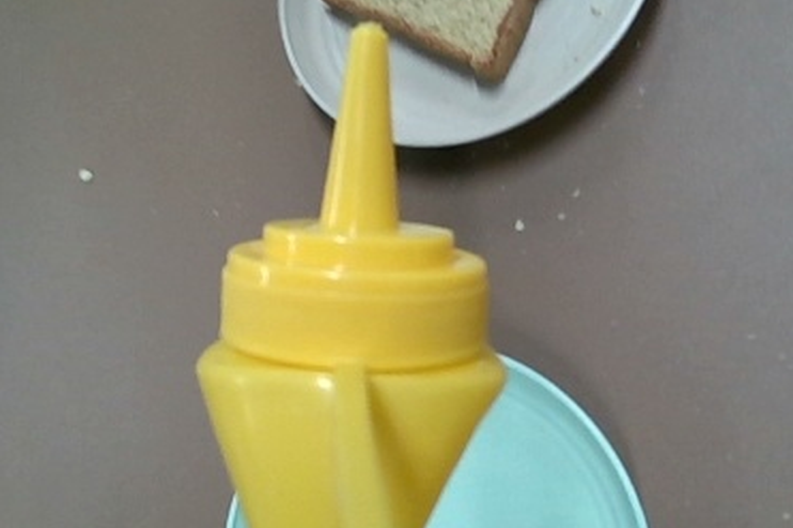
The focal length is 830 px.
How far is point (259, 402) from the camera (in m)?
0.10
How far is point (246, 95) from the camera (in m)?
0.47
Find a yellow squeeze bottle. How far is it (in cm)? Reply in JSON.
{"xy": [351, 375], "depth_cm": 10.6}
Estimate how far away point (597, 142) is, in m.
0.38
